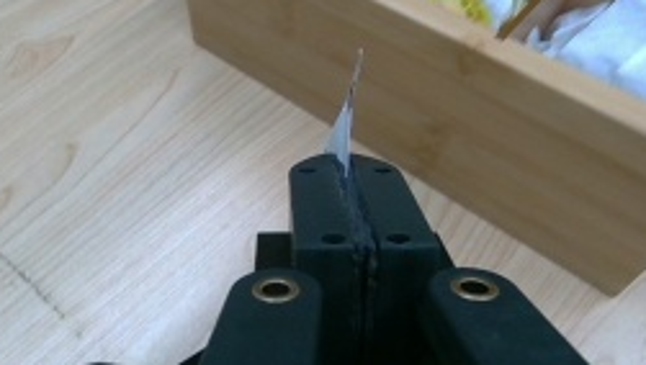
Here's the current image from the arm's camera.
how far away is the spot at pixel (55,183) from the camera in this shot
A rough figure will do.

approx. 24 cm

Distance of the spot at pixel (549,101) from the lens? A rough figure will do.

approx. 18 cm

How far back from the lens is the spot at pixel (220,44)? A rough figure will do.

approx. 28 cm

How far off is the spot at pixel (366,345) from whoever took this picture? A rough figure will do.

approx. 8 cm

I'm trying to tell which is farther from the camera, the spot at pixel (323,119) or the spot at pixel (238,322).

the spot at pixel (323,119)

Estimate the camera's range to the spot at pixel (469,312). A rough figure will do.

approx. 7 cm

